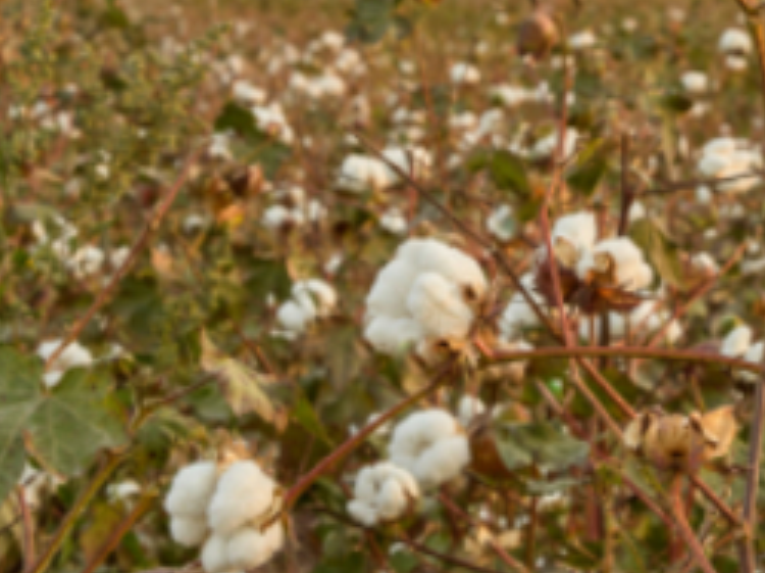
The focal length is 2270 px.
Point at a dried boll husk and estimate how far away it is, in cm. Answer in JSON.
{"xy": [683, 439], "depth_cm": 112.9}
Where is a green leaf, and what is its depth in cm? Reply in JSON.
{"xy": [19, 424], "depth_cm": 125.5}
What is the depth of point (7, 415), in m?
1.265
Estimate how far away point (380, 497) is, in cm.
154.5
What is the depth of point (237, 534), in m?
1.153
